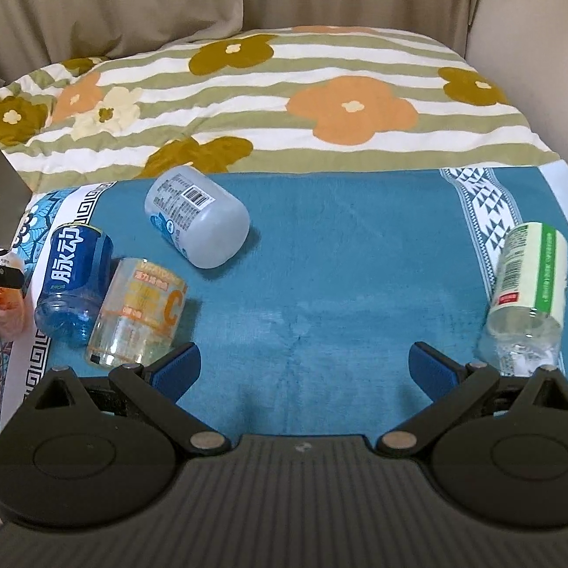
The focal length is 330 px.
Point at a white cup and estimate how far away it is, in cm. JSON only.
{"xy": [196, 217], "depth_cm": 21.8}
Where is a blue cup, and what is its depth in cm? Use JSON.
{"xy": [74, 279], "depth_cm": 19.9}
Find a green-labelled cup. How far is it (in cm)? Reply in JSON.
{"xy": [527, 292], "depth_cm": 17.9}
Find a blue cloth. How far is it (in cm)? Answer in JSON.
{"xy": [341, 261], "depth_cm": 26.2}
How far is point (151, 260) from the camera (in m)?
0.269
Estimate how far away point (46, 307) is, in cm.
18.3
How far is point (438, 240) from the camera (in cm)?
27.0
